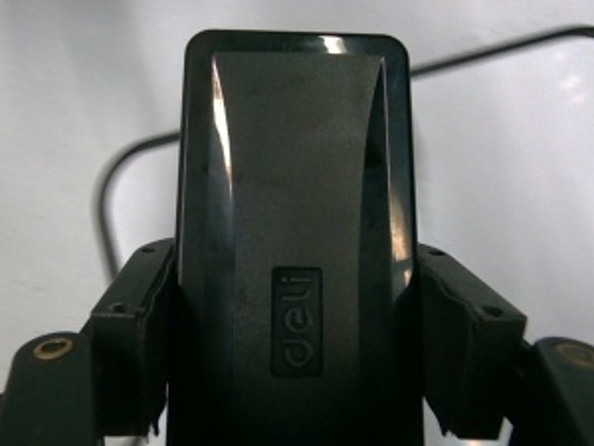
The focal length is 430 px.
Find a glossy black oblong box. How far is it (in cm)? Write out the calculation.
Pixel: (294, 391)
Endpoints: (177, 252), (412, 252)
Apparent size = 412 - 177 = 235 px
Physical size ≈ 4.2 cm
Depth = focal length · physical size / apparent size = 430 · 4.2 / 235 = 7.7 cm
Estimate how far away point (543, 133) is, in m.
0.12
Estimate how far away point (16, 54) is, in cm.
13.1
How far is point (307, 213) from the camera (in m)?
0.08
